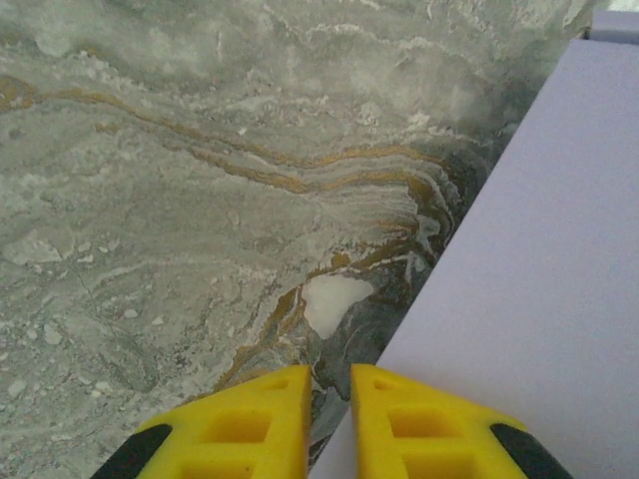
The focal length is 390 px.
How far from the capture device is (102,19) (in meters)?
0.084

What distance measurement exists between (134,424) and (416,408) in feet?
0.262

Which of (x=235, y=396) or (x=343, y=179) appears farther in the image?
(x=343, y=179)

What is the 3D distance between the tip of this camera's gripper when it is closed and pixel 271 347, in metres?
0.026

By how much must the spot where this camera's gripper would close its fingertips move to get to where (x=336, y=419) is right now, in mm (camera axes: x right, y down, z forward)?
(3, 22, 32)

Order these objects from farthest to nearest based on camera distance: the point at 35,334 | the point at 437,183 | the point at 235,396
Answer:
the point at 437,183 → the point at 35,334 → the point at 235,396

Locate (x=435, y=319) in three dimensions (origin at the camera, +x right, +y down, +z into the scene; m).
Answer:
(0.025, 0.018, 0.088)

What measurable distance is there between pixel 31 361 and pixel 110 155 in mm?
54

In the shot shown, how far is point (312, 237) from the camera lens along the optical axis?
0.109 m

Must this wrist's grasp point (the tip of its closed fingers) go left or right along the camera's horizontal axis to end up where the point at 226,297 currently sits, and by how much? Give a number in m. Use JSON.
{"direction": "left", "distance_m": 0.028}

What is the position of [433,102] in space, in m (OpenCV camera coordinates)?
(0.031, -0.039, 0.111)

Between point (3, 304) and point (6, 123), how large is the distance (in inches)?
1.63

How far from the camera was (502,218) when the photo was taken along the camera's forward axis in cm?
8.9

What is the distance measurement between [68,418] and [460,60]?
0.471 feet

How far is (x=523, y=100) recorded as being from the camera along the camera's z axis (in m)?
0.120

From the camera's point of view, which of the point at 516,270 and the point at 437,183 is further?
the point at 437,183

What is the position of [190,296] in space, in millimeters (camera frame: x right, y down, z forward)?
(-35, 15, 103)

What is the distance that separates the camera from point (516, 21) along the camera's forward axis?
0.372 ft

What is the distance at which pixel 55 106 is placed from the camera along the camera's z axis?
0.279ft

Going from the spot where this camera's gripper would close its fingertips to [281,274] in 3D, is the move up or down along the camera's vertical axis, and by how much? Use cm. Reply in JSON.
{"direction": "up", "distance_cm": 2.5}

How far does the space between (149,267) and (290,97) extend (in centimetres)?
5.6

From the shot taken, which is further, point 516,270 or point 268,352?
point 268,352

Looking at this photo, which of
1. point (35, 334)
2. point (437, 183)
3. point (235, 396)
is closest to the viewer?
point (235, 396)

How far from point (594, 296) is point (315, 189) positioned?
0.222 ft

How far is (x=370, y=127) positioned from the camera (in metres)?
0.107

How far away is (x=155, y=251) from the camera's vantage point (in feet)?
0.321

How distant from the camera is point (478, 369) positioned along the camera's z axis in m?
0.079
